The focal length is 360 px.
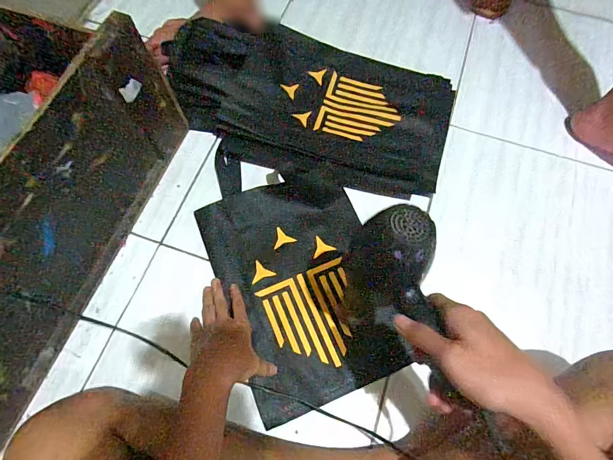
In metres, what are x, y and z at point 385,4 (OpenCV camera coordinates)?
(0.184, -0.526, 0.832)

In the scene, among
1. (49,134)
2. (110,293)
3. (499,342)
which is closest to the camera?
(499,342)

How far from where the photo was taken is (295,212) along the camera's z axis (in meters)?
0.608

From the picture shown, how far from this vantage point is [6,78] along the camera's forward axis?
62.8cm

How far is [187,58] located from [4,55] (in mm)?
305

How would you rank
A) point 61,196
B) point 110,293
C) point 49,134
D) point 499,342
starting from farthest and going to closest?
point 110,293
point 61,196
point 49,134
point 499,342

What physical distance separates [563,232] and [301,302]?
0.470 meters

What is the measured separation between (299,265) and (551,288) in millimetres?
406

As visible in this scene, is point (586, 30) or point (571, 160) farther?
point (586, 30)

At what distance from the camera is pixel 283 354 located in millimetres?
520

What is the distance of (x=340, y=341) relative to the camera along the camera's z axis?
0.524 metres

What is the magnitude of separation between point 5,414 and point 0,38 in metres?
0.591

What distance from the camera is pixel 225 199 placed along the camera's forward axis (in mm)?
611

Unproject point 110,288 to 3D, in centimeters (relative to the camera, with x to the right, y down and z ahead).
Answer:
(-30.6, 9.1, 55.5)

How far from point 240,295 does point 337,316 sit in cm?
15.2

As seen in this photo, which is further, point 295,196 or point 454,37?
point 454,37

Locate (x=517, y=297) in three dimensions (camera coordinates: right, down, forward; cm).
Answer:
(33.7, 10.7, 56.8)

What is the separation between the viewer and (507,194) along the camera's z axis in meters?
0.633

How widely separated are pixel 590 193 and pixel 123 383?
0.835 meters

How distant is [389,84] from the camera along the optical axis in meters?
0.690

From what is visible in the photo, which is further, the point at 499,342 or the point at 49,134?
the point at 49,134

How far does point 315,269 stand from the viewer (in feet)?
1.843

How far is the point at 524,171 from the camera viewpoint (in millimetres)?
657
